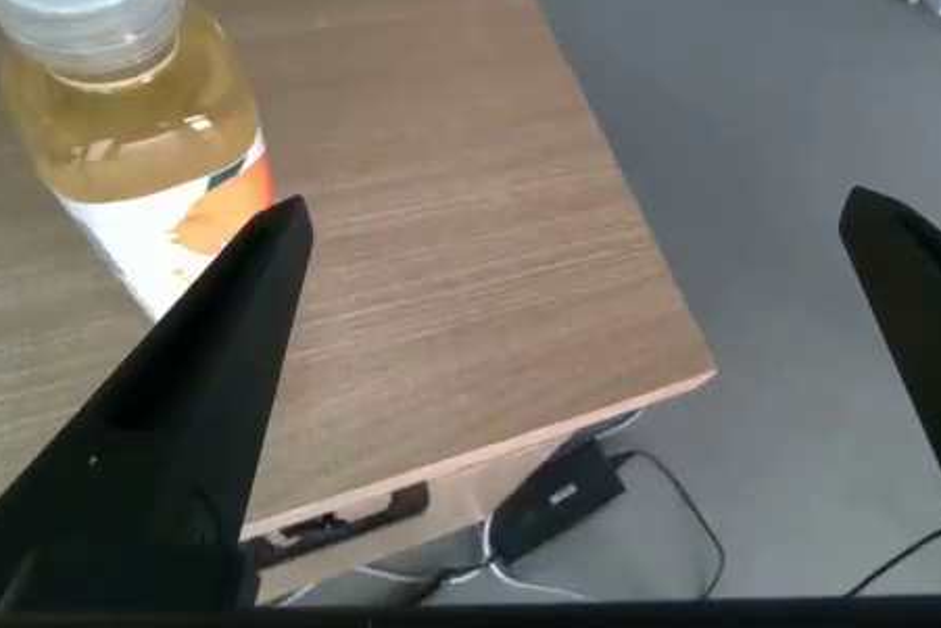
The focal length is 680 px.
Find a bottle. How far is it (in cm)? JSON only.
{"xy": [126, 88], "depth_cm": 17.1}
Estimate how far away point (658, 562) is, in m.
1.02
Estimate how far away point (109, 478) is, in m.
0.07
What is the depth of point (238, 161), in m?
0.21
